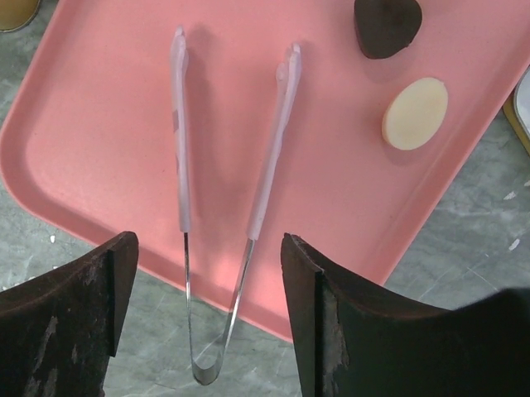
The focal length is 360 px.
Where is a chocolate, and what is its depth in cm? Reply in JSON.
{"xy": [388, 18], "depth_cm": 17.3}
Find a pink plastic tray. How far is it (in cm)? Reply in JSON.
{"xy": [86, 144], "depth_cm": 19.4}
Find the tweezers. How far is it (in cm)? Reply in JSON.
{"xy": [288, 69], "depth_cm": 18.4}
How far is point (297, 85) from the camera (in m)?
0.19
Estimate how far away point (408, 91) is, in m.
0.18
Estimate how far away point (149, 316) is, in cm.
21.7
